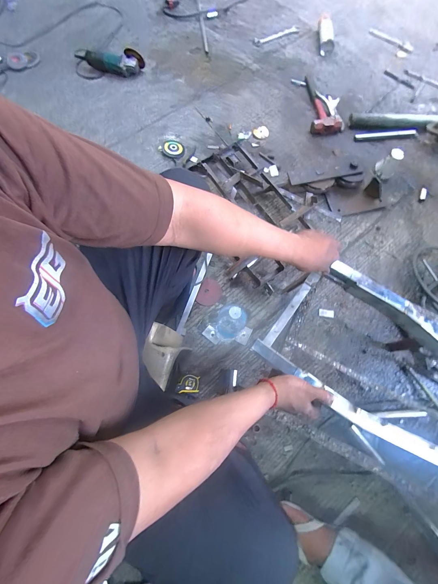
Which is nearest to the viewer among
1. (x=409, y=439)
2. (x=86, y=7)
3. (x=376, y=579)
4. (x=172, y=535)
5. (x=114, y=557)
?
(x=114, y=557)

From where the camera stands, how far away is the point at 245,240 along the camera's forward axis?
378mm

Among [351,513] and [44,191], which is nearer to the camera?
[44,191]

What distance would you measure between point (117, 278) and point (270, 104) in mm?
1210

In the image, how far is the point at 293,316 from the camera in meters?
0.562

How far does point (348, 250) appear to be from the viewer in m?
0.937

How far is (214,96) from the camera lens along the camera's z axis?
3.923 ft

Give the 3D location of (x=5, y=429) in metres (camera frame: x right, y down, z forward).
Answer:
(-0.150, 0.097, 0.173)

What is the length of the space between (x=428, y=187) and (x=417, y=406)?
893 millimetres

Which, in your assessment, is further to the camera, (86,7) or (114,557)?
(86,7)

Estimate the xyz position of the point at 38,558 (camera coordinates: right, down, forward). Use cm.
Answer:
(-11.8, 17.5, 16.1)

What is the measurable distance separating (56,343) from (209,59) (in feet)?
5.455

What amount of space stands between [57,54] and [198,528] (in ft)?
6.573

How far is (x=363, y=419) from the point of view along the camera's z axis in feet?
1.455

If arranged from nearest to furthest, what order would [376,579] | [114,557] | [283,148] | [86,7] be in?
[114,557], [376,579], [283,148], [86,7]

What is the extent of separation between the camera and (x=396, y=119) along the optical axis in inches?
43.06

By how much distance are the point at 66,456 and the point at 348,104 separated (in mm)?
1611

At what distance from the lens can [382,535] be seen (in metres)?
0.665

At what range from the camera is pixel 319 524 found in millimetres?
612

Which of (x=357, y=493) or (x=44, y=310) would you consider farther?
(x=357, y=493)

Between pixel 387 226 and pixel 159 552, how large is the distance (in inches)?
45.25

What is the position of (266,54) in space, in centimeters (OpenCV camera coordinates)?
(25.4, -126.3, 130.5)

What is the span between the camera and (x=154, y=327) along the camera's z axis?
57.3 cm
